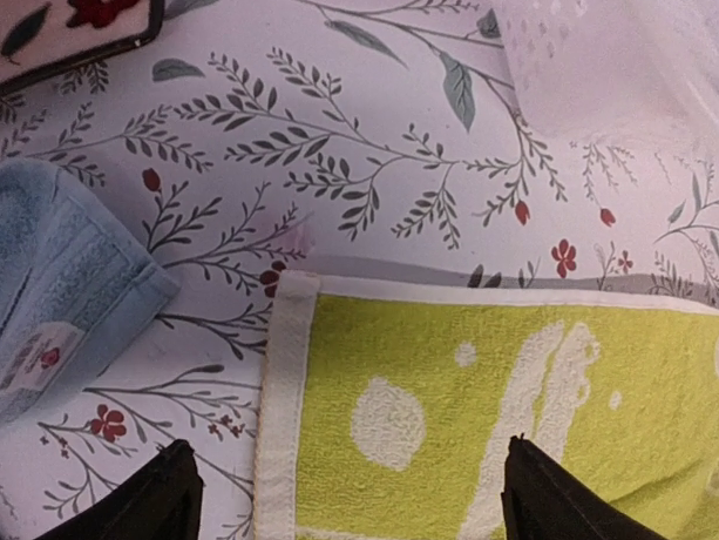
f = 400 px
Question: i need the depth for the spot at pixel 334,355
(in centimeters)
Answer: Close to 15 cm.

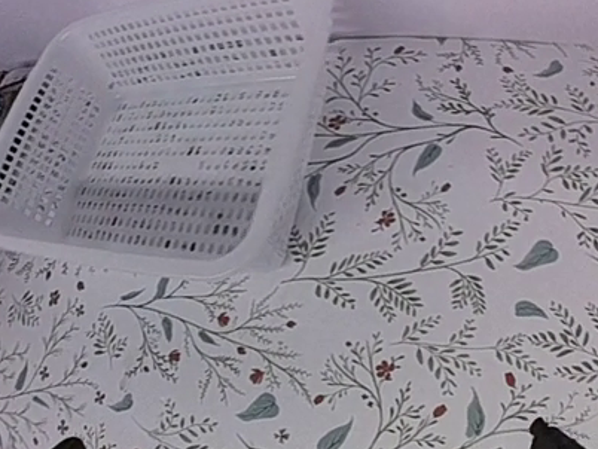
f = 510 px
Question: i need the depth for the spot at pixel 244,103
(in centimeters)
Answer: Close to 48 cm.

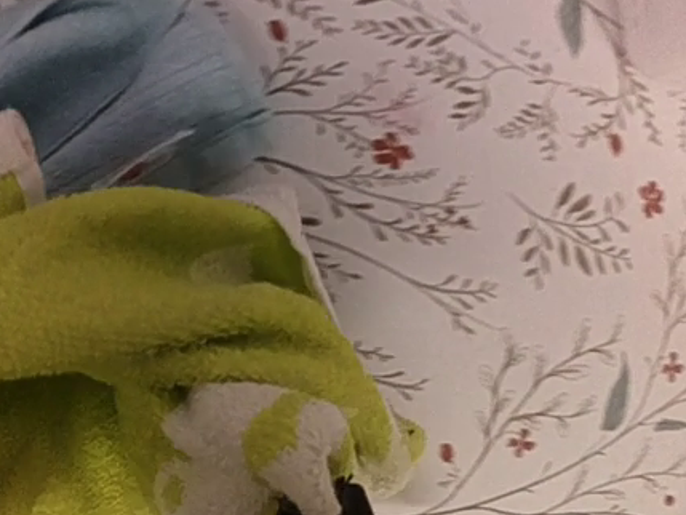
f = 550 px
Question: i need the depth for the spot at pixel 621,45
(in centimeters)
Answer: Close to 23 cm.

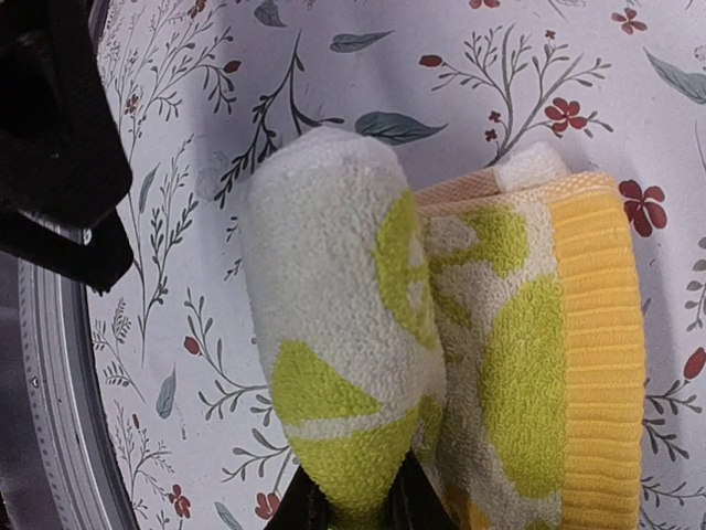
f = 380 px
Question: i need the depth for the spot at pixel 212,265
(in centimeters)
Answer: Close to 15 cm.

